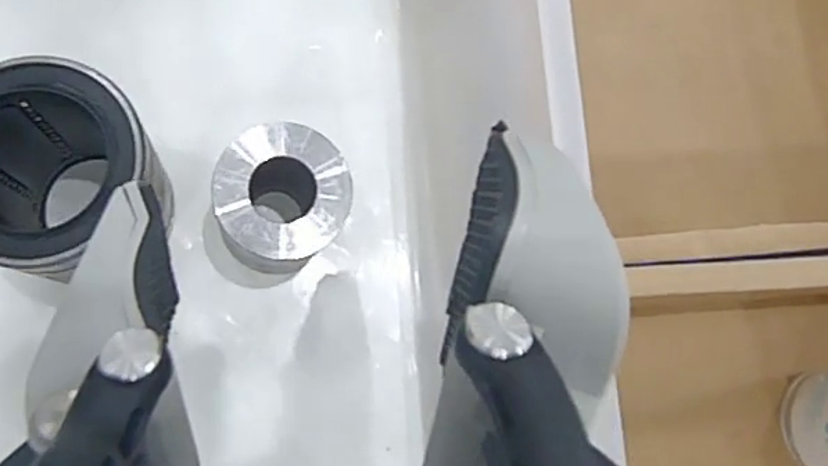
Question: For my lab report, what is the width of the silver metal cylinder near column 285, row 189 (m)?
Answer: 0.039 m

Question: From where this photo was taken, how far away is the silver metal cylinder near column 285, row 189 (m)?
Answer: 0.194 m

